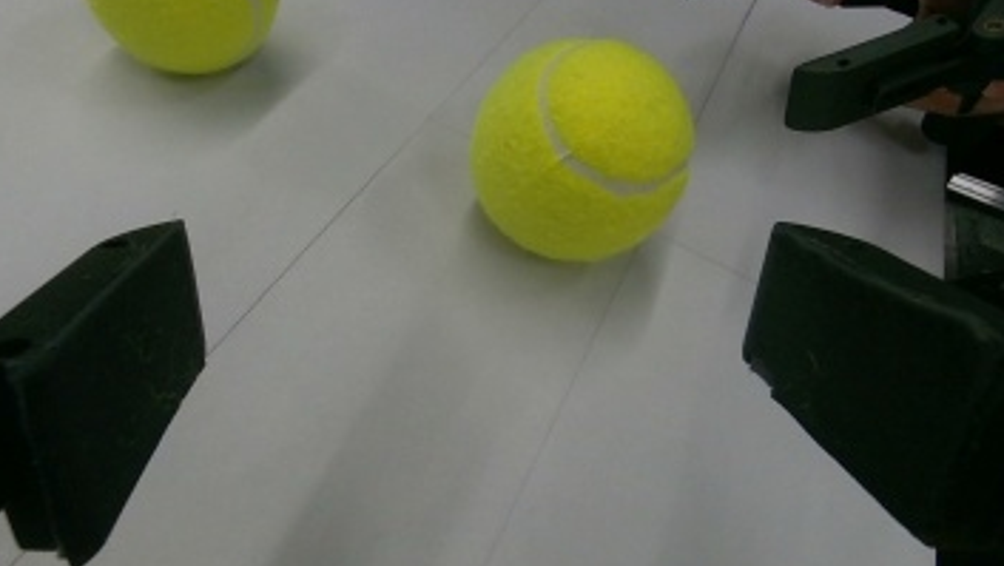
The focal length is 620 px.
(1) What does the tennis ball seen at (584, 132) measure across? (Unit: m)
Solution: 0.060 meters
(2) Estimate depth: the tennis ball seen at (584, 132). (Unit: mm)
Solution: 162 millimeters
